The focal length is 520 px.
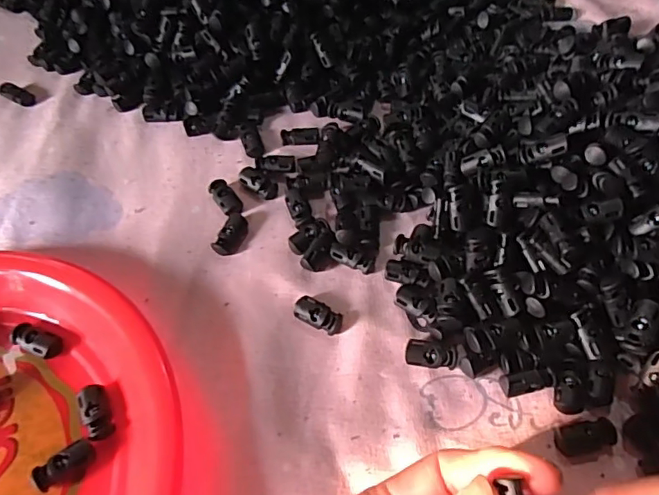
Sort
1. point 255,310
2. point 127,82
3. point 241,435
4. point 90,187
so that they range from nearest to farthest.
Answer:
point 241,435 < point 255,310 < point 90,187 < point 127,82

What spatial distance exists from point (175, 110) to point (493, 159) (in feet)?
0.76

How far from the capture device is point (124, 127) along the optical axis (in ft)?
1.26

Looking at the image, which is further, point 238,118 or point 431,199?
point 238,118

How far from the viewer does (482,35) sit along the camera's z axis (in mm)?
411

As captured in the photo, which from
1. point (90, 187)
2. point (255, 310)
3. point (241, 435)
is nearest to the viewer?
point (241, 435)

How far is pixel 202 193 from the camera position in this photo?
350mm

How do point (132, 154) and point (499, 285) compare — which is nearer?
point (499, 285)

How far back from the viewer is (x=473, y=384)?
0.901 ft

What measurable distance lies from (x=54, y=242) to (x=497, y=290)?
26.9 cm

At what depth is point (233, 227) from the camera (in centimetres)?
32.6

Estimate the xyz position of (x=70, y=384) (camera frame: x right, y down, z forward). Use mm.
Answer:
(-139, 73, 277)

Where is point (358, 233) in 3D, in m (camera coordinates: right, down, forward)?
(0.018, -0.008, 0.318)

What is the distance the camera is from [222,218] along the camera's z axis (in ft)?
1.10

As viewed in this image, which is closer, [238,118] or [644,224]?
[644,224]

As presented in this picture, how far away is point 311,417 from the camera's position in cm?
26.7

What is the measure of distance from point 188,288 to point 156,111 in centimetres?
15.1

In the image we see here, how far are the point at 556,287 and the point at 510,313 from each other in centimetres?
2.7

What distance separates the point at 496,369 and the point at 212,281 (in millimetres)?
171

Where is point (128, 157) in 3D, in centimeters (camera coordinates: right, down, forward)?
(-14.3, -6.4, 36.8)

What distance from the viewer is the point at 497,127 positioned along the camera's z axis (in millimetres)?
322

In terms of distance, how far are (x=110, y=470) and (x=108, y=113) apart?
26.2 centimetres

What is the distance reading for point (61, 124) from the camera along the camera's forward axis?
15.16 inches
